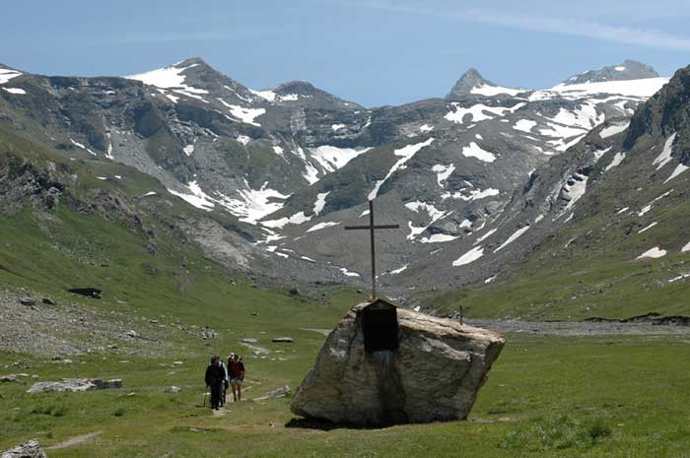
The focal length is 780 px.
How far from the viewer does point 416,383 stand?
1564 inches

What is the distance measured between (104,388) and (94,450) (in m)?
27.9

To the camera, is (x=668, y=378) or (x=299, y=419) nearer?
(x=299, y=419)

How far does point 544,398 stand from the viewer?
147 feet

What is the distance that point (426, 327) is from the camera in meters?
40.4

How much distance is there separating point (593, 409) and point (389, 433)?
33.2 ft

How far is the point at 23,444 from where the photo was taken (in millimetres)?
27250

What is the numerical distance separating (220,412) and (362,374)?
32.5 ft

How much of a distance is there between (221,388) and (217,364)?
4.63 ft

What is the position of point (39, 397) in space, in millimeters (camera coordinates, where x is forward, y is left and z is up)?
(48562, 18880, -10431)

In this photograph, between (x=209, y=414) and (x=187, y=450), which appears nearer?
(x=187, y=450)

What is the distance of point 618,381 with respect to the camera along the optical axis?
51375 millimetres

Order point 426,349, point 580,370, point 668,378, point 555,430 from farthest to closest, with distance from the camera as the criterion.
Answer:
point 580,370
point 668,378
point 426,349
point 555,430

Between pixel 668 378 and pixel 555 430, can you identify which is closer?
pixel 555 430

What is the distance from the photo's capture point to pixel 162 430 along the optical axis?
36656 mm

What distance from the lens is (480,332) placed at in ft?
136

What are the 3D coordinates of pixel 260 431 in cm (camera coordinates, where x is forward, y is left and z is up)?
(3744, 402, -969)

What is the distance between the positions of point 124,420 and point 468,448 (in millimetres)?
20358

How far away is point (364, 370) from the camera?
40219 mm

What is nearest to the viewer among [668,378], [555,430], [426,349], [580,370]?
[555,430]

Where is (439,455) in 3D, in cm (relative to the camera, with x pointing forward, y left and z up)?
(2748, -330, -794)

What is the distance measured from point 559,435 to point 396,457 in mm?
5957

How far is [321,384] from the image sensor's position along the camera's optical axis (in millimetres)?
40875
